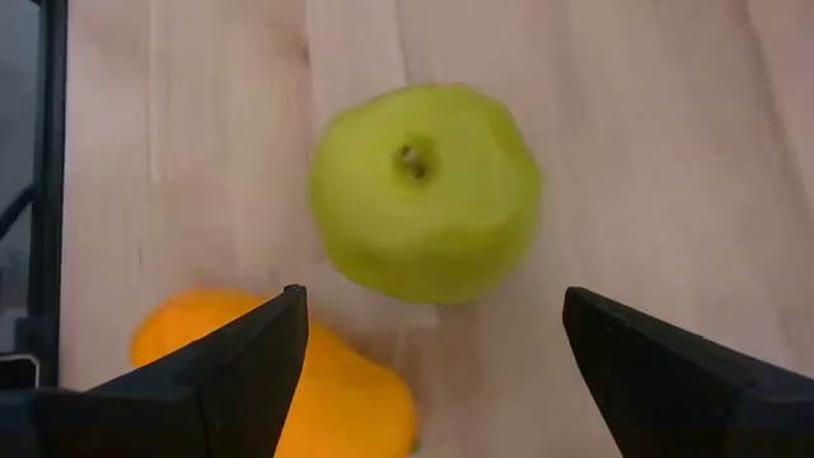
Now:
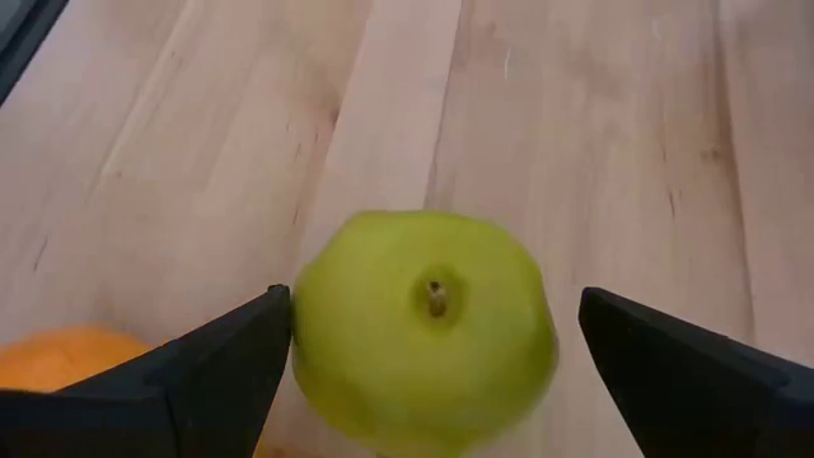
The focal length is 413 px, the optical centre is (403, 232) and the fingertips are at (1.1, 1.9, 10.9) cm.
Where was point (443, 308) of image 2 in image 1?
[422, 168]
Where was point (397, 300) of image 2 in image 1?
[383, 171]
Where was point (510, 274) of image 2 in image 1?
[476, 121]
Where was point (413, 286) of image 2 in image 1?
[393, 156]
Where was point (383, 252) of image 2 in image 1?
[367, 140]
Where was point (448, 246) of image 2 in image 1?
[420, 113]
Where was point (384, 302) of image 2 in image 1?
[372, 175]
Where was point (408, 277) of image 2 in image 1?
[388, 150]
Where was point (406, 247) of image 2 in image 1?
[384, 129]
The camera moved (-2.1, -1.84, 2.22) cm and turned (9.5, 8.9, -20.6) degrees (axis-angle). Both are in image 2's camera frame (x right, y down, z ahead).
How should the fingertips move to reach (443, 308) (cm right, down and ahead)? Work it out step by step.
Match in image 1: (422, 168)
Lens distortion: small
Corrected for the turn = (422, 168) rotated by (-9.5, -8.9, 20.6) degrees = (368, 235)
Disparity in x = 368 - 443 = -75 px
Pixels from centre = 368 - 403 = -35 px
Depth = (focal length * move right - pixels from centre * move ahead) / disparity = (413 * (-2.1) - (-35) * 2.22) / (-75) = (-867.3 - (-77.7)) / (-75) = -789.6 / (-75) = 10.5 cm
Right of the camera = (x - centre x) * depth / focal length = (443 - 403) * 10.5 / 413 = 1.0 cm
Down from the camera = (y - centre y) * depth / focal length = (308 - 232) * 10.5 / 413 = 1.9 cm
Offset = (right, down, depth) - fingertips = (1.0, 1.9, 10.5) - (1.1, 1.9, 10.9) = (-0.1, 0.0, -0.4) cm
Between the fingers? yes
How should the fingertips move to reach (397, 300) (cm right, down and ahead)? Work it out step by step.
Match in image 1: (383, 171)
Lens distortion: small
Corrected for the turn = (383, 171) rotated by (-9.5, -8.9, 20.6) degrees = (330, 224)
Disparity in y = 224 - 300 = -76 px
Pixels from centre = 224 - 232 = -8 px
Depth = (focal length * move down - pixels from centre * move ahead) / disparity = (413 * (-1.84) - (-8) * 2.22) / (-76) = (-759.92 - (-17.76)) / (-76) = -742.16 / (-76) = 9.8 cm
Right of the camera = (x - centre x) * depth / focal length = (397 - 403) * 9.8 / 413 = -0.1 cm
Down from the camera = (y - centre y) * depth / focal length = (300 - 232) * 9.8 / 413 = 1.6 cm
Offset = (right, down, depth) - fingertips = (-0.1, 1.6, 9.8) - (1.1, 1.9, 10.9) = (-1.2, -0.3, -1.1) cm
Between the fingers? yes
